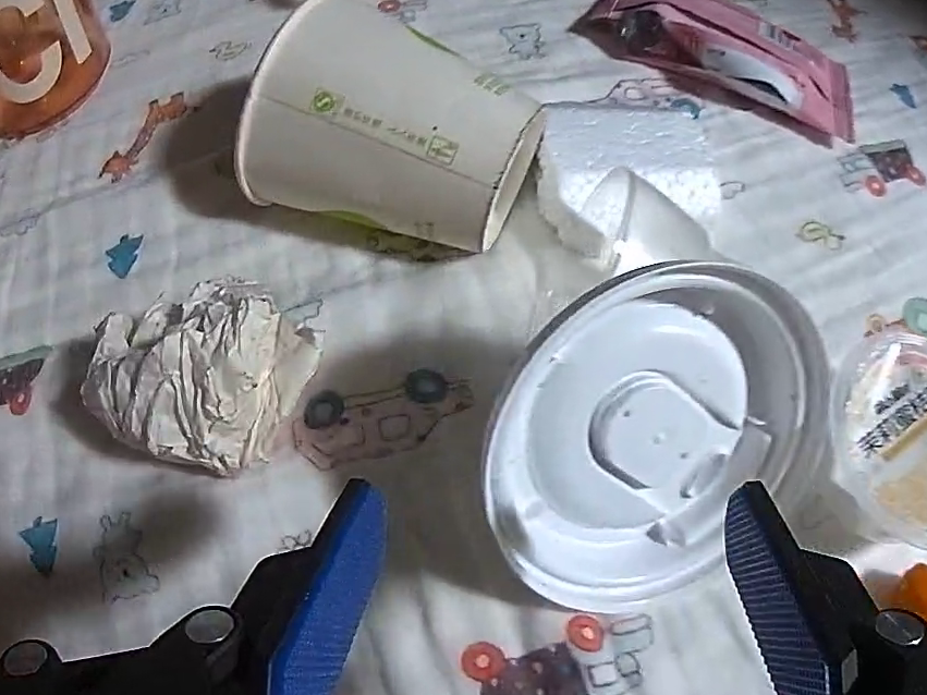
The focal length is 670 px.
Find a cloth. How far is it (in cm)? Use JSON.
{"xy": [15, 515], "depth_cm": 15.4}
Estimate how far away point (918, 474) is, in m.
0.171
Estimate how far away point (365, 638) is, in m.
0.159
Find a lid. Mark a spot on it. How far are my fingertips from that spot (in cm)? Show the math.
Where the fingertips would meet: at (555, 497), depth: about 13.1 cm
Lid: at (681, 382), depth: about 16.8 cm
Ahead = object depth - fingertip depth = 16.8 - 13.1 = 3.7 cm
Right of the fingertips: about 3.2 cm
Down from the fingertips: about -1.9 cm
Distance = sqrt(ahead^2 + right^2 + down^2) = sqrt(3.7^2 + 3.2^2 + (-1.9)^2) = 5.2 cm
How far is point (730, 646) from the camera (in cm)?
16.8
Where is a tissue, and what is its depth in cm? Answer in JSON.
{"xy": [203, 378], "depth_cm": 13.9}
